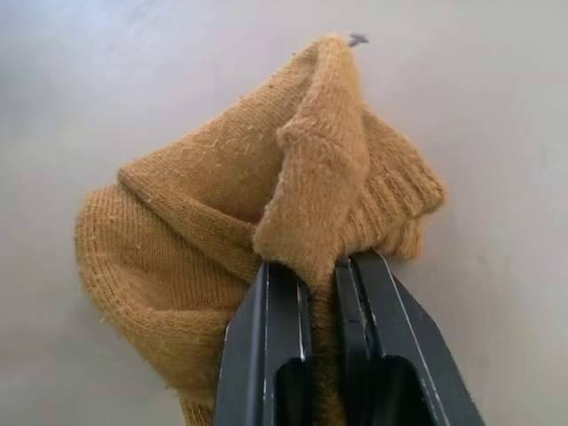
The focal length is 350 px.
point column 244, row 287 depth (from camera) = 91 millimetres.
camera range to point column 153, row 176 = 97 millimetres.
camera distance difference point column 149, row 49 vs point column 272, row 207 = 74 millimetres.
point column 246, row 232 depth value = 91 millimetres.
